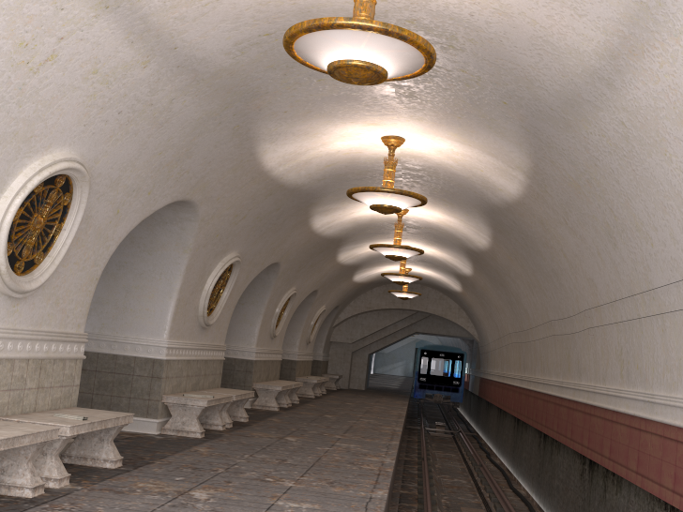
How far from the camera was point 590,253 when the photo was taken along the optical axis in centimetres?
941

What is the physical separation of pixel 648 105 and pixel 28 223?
15.6ft

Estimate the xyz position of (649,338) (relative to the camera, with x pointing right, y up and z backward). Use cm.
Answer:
(300, -81, -795)

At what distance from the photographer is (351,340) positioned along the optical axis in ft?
99.1

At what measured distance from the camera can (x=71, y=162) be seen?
6.68 meters

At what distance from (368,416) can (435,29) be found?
12170 mm

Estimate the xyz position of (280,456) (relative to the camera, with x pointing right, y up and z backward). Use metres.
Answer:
(-0.72, -2.39, -9.89)

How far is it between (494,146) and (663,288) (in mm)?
2784

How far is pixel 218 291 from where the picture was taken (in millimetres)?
12704

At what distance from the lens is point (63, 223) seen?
721 cm

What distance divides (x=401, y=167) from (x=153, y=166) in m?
4.59

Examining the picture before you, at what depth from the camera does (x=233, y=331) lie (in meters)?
17.0

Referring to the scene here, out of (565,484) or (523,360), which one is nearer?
(565,484)

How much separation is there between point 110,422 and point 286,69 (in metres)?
3.59

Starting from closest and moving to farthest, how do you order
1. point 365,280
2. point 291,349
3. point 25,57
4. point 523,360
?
point 25,57 < point 523,360 < point 291,349 < point 365,280

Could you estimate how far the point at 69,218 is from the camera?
722 centimetres

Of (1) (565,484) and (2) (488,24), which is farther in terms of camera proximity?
(1) (565,484)

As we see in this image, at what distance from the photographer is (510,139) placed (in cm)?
875

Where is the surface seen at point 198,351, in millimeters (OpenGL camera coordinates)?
(-2147, -1435, -12573)

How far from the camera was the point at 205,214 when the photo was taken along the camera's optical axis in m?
10.4

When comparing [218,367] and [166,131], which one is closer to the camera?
[166,131]

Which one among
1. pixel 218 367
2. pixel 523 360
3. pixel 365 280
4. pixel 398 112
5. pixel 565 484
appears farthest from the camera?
pixel 365 280

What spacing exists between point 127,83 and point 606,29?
3611 mm
